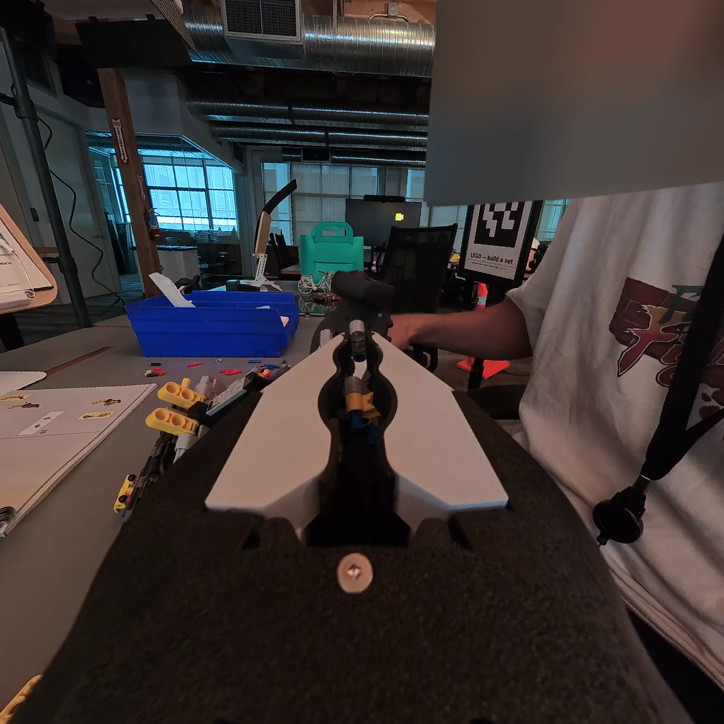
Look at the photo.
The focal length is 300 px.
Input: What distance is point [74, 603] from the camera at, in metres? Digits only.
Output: 0.195
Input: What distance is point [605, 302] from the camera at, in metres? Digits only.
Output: 0.305
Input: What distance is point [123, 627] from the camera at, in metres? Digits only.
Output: 0.047
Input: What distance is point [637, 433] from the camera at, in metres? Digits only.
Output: 0.270
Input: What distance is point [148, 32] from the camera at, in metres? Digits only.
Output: 0.661
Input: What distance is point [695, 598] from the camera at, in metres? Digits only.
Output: 0.215
